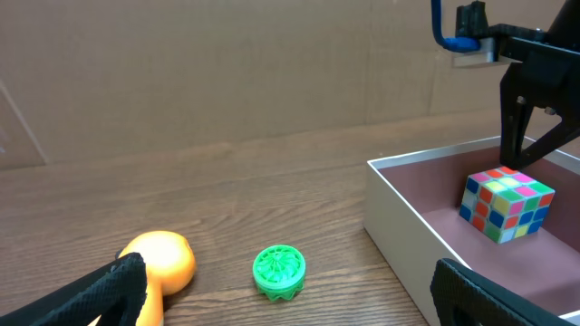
Q: Tell me, which is closer to the gripper's fingertips: the orange toy or the box at (420, 232)?
A: the box
B: the orange toy
A: A
Q: Please say which is farther from the gripper's fingertips: the green round cap at (278, 263) or the cube at (506, 200).
A: the green round cap
B: the cube
A: B
